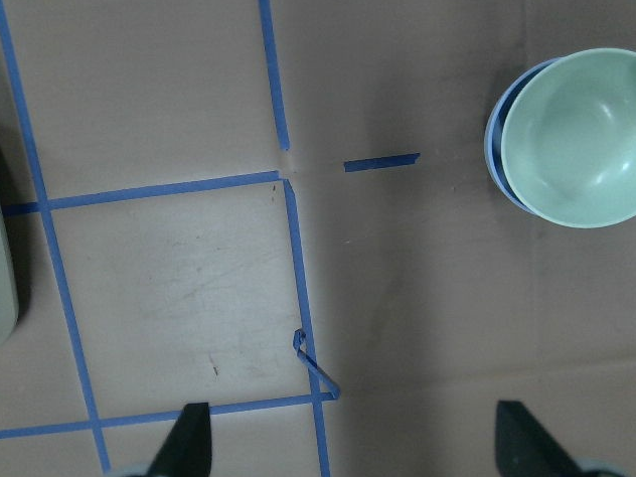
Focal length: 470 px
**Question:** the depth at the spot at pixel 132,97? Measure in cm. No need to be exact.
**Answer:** It's roughly 44 centimeters from the lens.

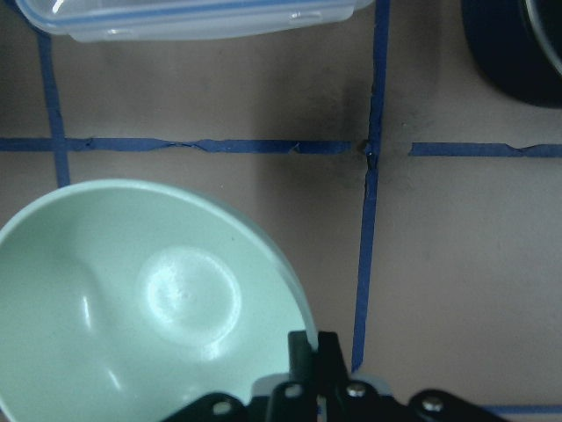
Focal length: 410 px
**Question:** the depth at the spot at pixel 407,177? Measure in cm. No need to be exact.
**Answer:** It's roughly 31 centimeters from the lens.

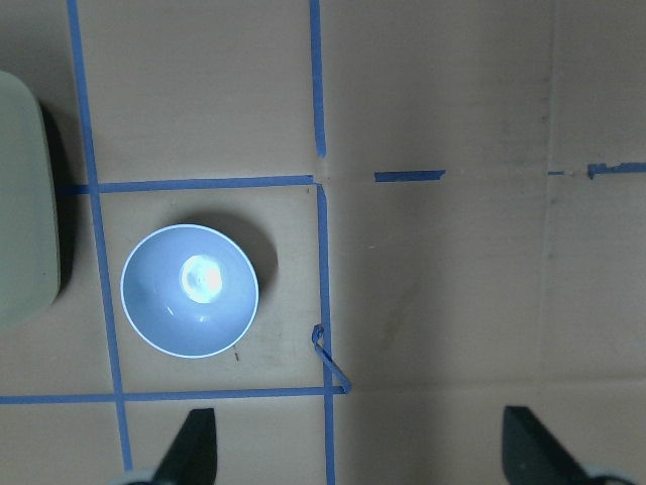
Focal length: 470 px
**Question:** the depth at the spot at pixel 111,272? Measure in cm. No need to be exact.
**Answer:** It's roughly 51 centimeters from the lens.

